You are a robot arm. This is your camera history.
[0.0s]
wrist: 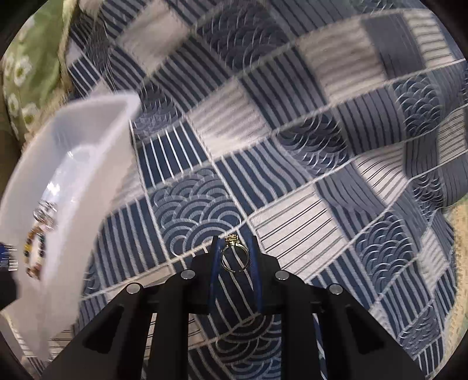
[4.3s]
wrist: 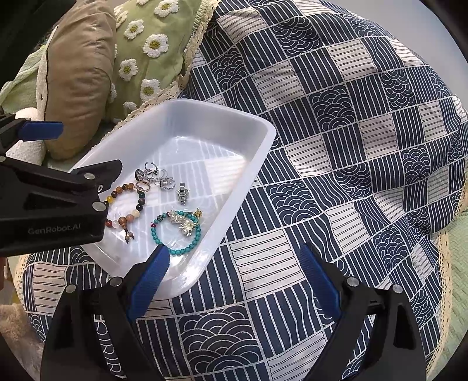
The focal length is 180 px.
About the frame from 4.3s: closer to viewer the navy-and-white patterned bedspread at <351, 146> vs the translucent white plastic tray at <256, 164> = the translucent white plastic tray
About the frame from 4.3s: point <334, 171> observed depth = 30 centimeters
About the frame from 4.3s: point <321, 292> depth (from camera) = 7 centimeters
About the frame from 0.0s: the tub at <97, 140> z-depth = 20 centimeters
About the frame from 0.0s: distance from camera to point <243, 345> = 10 centimeters
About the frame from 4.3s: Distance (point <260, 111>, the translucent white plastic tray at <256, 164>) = 16 centimeters
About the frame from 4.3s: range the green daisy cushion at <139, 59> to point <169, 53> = 5 centimeters
